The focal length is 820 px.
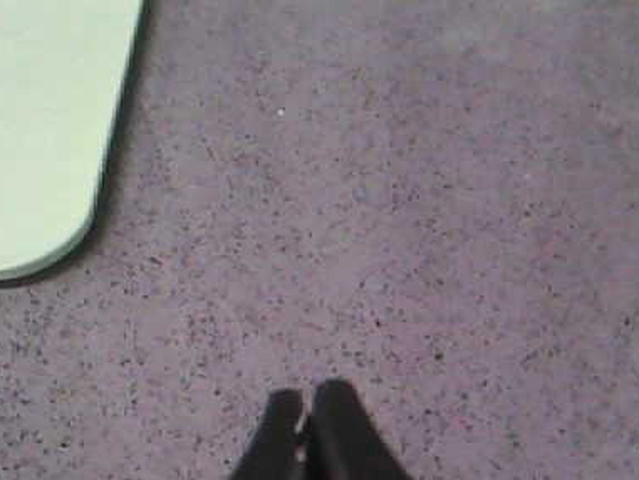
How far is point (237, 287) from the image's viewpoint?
0.335 meters

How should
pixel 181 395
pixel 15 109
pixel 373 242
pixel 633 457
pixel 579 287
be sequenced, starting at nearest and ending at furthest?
1. pixel 633 457
2. pixel 181 395
3. pixel 579 287
4. pixel 373 242
5. pixel 15 109

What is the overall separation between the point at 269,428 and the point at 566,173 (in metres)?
0.304

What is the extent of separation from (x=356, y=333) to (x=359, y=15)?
0.752 ft

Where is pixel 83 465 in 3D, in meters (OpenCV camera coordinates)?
(-0.080, 0.077, 0.283)

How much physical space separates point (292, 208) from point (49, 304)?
0.110 metres

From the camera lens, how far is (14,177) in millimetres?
384

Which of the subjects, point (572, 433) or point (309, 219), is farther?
point (309, 219)

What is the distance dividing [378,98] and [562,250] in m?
0.129

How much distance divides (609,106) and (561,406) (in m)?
0.179

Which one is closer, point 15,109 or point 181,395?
point 181,395

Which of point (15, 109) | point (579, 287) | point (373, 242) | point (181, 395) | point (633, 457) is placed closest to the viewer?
point (633, 457)

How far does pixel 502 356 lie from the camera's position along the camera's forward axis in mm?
307

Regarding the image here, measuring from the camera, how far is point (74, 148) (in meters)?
0.397

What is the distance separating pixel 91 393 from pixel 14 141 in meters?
0.159

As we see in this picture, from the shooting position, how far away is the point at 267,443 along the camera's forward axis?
0.095 m

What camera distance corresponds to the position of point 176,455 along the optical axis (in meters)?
0.284

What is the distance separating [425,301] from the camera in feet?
1.071

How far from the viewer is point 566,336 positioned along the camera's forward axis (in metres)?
0.312

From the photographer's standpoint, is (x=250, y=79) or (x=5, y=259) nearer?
(x=5, y=259)

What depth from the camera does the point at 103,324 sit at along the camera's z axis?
324mm

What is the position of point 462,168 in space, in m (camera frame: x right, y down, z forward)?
(0.065, -0.033, 0.380)

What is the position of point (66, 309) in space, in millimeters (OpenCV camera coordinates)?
(-101, 28, 330)
